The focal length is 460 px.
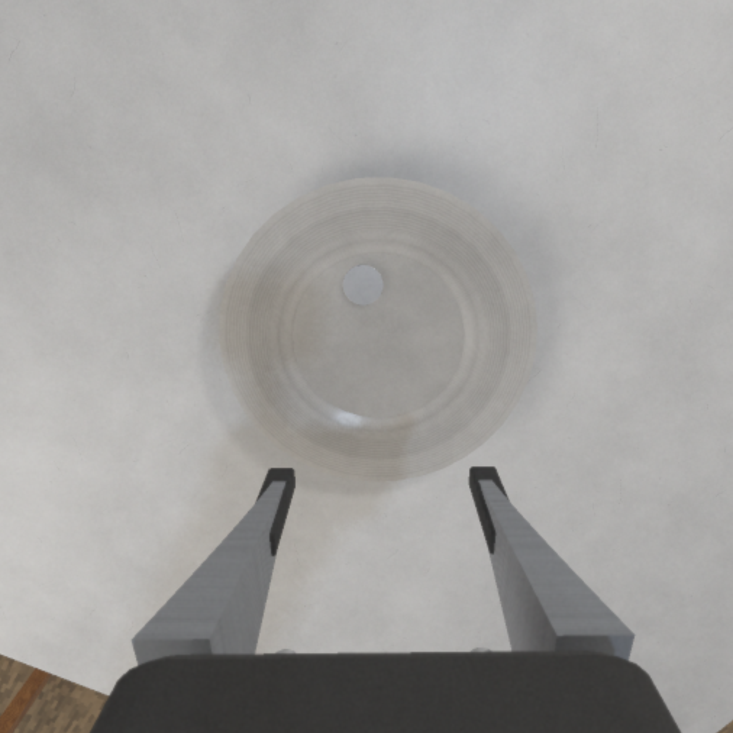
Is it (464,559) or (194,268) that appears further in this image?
(464,559)

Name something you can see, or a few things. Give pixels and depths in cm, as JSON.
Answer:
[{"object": "coin", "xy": [362, 284], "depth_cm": 24.4}]

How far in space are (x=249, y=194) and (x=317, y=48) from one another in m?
0.075

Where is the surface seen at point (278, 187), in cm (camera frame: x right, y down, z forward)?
(-4.5, -9.2, 23.3)

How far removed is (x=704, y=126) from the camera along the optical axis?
21.7 centimetres

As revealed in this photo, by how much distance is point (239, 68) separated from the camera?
0.215 m

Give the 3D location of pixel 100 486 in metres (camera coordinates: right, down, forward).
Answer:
(-0.170, 0.076, 0.300)

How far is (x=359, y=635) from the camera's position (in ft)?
1.121

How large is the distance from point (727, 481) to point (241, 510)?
0.317 m

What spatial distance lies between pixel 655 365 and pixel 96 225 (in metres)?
0.321

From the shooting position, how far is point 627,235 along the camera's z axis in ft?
0.776

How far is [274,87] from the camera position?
0.217 metres

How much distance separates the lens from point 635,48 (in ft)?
0.678

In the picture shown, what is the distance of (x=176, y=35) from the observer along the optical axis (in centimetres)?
21.1

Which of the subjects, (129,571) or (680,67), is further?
(129,571)

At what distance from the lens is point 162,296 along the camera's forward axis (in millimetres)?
255

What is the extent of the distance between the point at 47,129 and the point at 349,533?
0.284 metres
